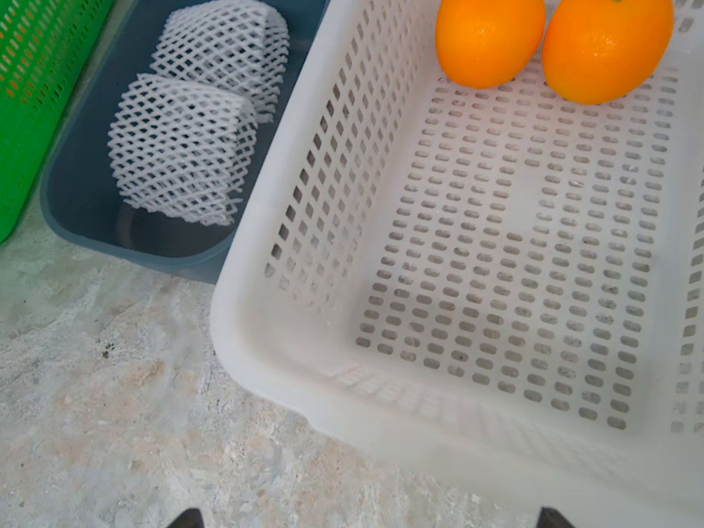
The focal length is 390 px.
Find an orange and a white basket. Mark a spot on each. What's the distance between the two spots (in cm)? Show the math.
Orange: pixel (608, 37), depth ≈ 24.3 cm
White basket: pixel (546, 294), depth ≈ 25.7 cm
Difference in the image plane ≈ 15.2 cm
Depth difference = 25.7 - 24.3 = 1.4 cm
Straight-line distance = √(difference in the image plane² + depth difference²) = √(15.2² + 1.4²) = 15.3 cm
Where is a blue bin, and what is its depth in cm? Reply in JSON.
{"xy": [87, 212], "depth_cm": 28.9}
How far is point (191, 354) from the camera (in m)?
0.291
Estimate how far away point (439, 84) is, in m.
0.315
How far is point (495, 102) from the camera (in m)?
0.302
